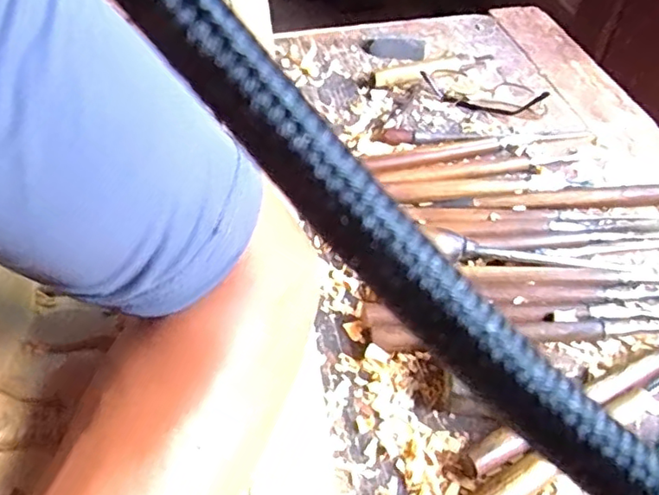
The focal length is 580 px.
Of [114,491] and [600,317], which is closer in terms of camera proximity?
[114,491]

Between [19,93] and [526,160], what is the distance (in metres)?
0.446

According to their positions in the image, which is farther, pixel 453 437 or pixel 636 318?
pixel 636 318

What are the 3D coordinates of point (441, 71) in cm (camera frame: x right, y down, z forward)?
(11.8, -18.6, 61.4)

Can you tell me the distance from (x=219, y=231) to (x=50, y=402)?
0.153m

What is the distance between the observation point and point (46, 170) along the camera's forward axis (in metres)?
0.188

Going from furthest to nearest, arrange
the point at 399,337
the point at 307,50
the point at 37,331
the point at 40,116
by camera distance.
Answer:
the point at 307,50, the point at 399,337, the point at 37,331, the point at 40,116

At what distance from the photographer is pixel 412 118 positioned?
589 millimetres

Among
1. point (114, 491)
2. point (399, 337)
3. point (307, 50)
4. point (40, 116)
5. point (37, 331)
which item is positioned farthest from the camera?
point (307, 50)

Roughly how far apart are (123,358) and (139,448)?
41 millimetres

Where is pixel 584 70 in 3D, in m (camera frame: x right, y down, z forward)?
(0.284, -0.197, 0.648)

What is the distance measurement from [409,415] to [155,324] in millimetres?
184

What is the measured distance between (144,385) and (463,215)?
311 mm

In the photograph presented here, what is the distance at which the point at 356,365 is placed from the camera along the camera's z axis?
1.270 ft

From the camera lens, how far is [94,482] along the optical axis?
22.1 centimetres

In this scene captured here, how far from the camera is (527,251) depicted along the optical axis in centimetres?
43.9

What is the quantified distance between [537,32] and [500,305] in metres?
0.450

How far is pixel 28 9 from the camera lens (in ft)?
0.564

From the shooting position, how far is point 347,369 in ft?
1.270

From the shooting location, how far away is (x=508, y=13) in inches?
29.31

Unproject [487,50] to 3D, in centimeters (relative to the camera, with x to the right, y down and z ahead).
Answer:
(18.2, -22.7, 67.1)

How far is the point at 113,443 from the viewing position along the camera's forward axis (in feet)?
0.747

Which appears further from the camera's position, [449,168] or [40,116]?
[449,168]
